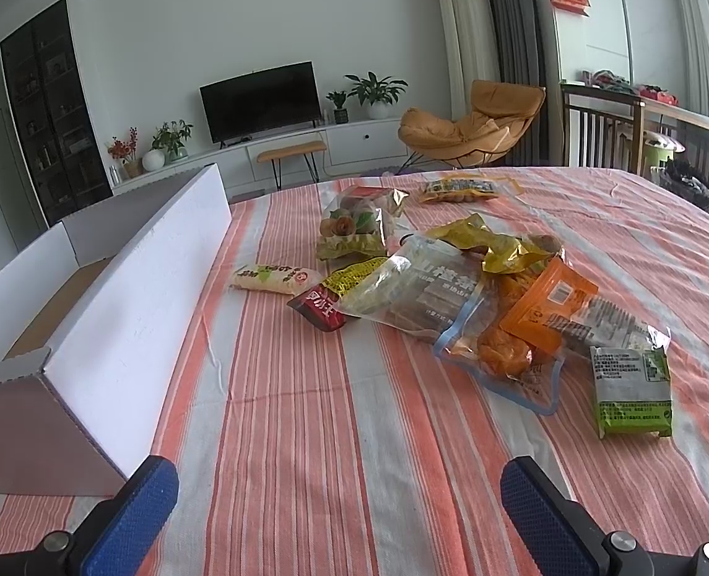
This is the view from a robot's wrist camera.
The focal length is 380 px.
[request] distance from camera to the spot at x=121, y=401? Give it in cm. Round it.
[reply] 17
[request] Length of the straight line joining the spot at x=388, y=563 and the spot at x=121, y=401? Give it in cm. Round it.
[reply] 16
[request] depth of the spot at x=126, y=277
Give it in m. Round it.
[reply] 0.20
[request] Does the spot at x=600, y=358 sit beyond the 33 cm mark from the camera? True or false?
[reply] false
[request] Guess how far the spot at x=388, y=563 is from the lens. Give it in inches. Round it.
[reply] 5
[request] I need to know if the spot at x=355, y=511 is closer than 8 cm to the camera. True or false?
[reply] false
